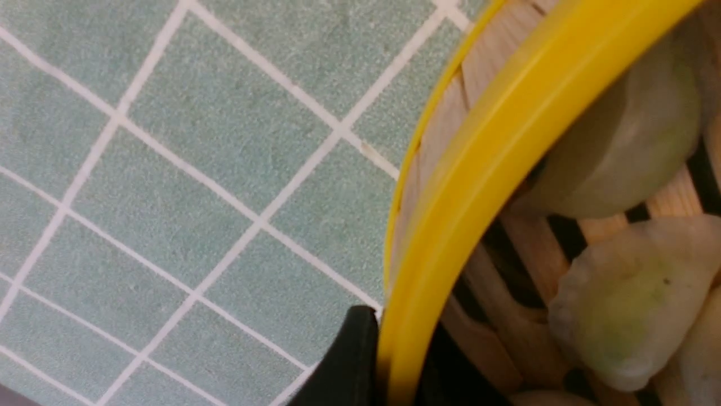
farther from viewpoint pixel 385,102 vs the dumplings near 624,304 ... pixel 385,102
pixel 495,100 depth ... 6 centimeters
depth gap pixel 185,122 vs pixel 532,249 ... 3 centimeters
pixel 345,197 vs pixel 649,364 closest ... pixel 649,364
